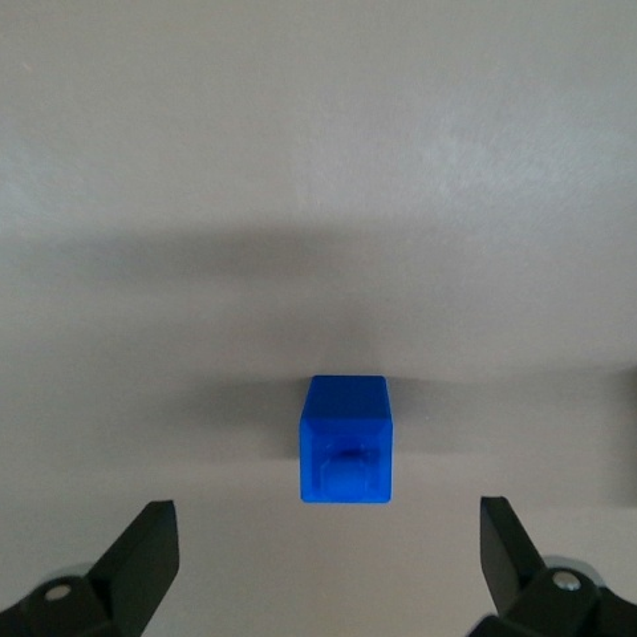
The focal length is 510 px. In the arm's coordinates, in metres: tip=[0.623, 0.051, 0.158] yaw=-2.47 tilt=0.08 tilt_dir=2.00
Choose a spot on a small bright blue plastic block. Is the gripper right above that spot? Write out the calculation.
Small bright blue plastic block: pixel (347, 418)
Where the gripper would land: (355, 354)
Offset right in the picture ≈ -0.001 m
Offset up in the picture ≈ -0.012 m
Picture right, in the arm's axes = (cos(yaw), sin(yaw)) = (cos(-2.47), sin(-2.47)) = (-0.783, -0.622)
Picture up, in the arm's axes = (-sin(yaw), cos(yaw)) = (0.622, -0.783)
Move = offset right * picture right + offset up * picture up = -0.001 * (-0.783, -0.622) + (-0.012) * (0.622, -0.783) = (-0.007, 0.010) m
New position = tip + move = (0.623, 0.051) + (-0.007, 0.010) = (0.616, 0.061) m
Distance to move = sqrt((-0.007)^2 + 0.010^2) = 0.012 m
Lined up (within 0.02 m)? 0.012 < 0.02, so yes
